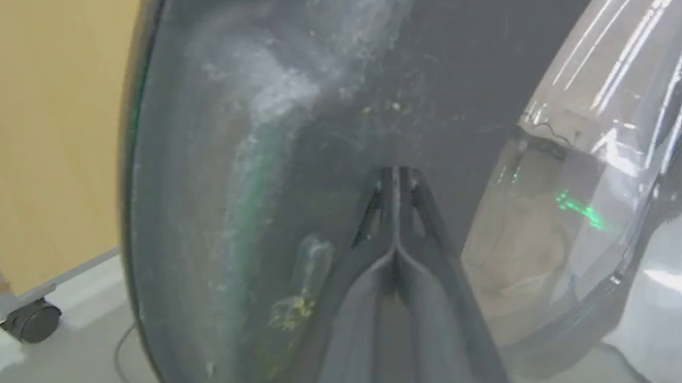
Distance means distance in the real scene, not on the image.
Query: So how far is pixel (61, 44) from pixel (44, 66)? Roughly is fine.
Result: Roughly 4 centimeters.
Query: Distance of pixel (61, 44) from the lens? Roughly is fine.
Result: Roughly 67 centimeters.
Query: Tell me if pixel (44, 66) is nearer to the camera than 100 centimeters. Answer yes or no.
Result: Yes.
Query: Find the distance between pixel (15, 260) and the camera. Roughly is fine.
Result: Roughly 75 centimeters.
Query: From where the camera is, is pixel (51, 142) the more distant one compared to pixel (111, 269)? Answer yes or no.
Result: No.
